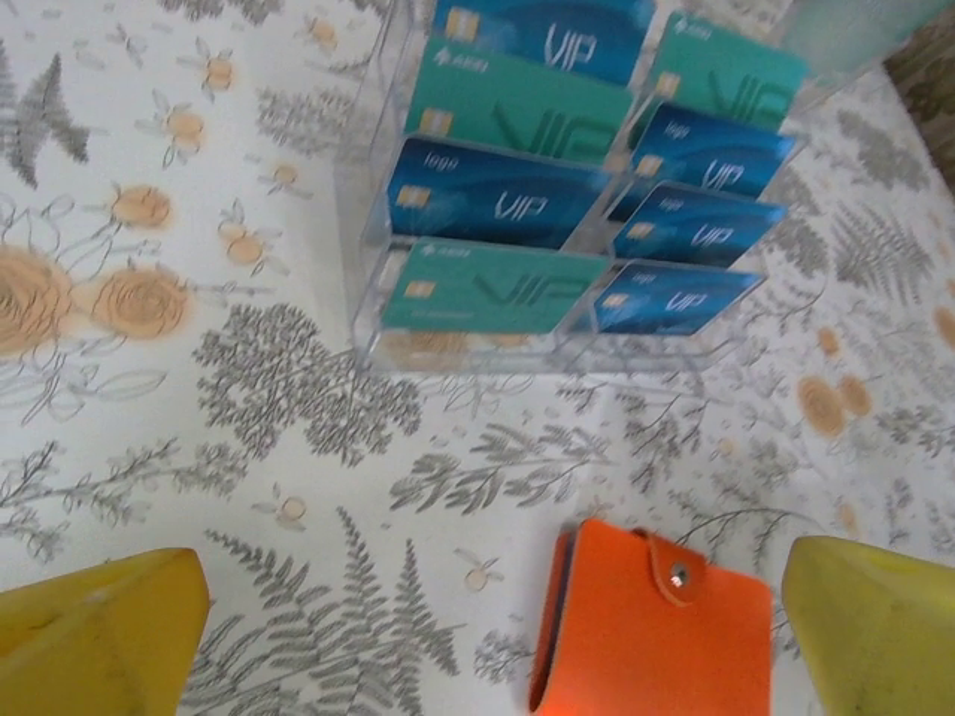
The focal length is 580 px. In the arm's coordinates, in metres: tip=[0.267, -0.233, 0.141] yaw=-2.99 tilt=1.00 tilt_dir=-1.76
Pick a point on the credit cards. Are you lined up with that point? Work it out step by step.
Credit cards: at (514, 196)
Going straight down, the gripper lands at: (321, 611)
Offset right in the picture ≈ 0.042 m
Offset up in the picture ≈ 0.142 m
Picture right, in the arm's axes = (cos(yaw), sin(yaw)) = (cos(-2.99), sin(-2.99)) = (-0.989, -0.151)
Picture up, in the arm's axes = (-sin(yaw), cos(yaw)) = (0.151, -0.989)
Move = offset right × picture right + offset up × picture up = 0.042 × (-0.989, -0.151) + 0.142 × (0.151, -0.989) = (-0.020, -0.147) m
Target = tip + move = (0.267, -0.233) + (-0.020, -0.147) = (0.247, -0.380) m
Distance to move = √((-0.020)² + (-0.147)²) = 0.148 m
Lined up (within 0.02 m)? 0.148 ≥ 0.02, so no
